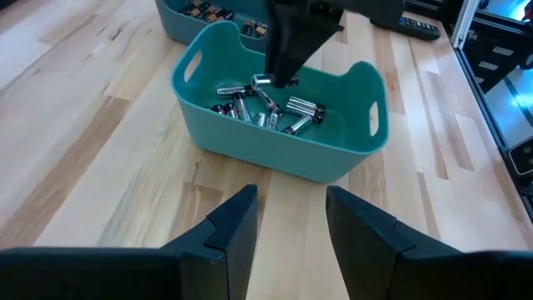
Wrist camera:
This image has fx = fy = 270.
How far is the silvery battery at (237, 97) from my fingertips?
around 24.5 cm
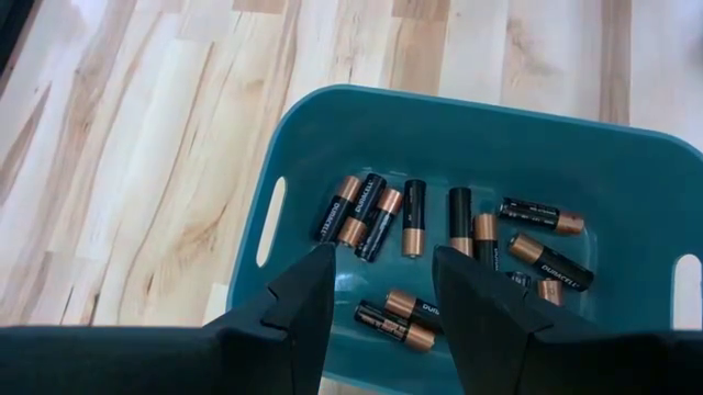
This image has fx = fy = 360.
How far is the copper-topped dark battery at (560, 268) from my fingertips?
around 15.2 cm
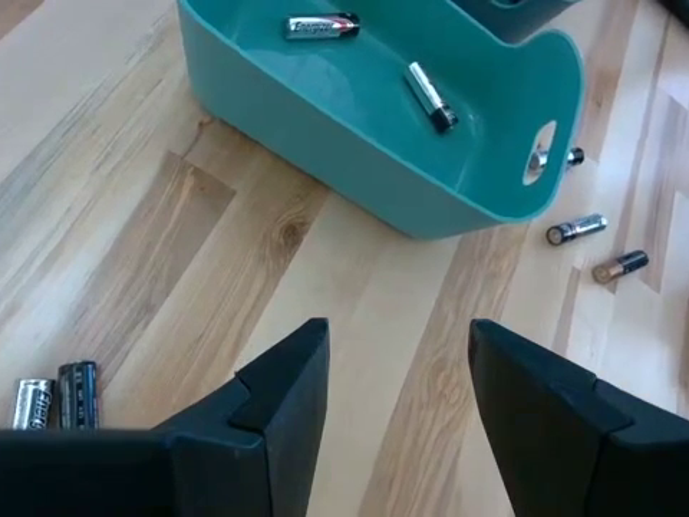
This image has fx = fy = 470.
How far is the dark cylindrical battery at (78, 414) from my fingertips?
around 16.3 cm
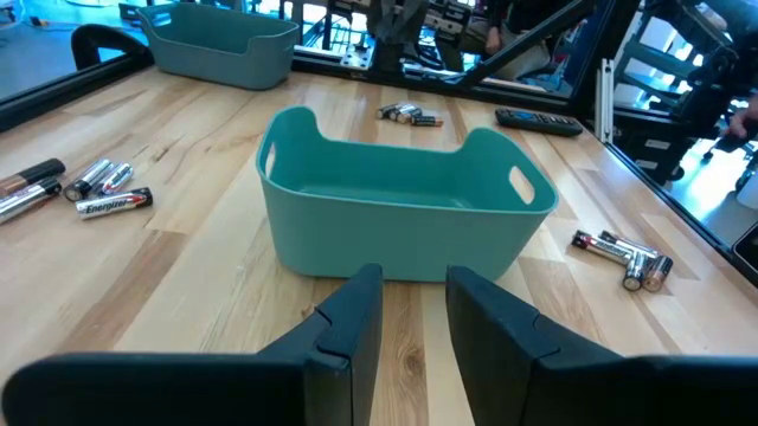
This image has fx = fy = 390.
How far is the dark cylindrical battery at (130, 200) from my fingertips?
around 27.6 cm
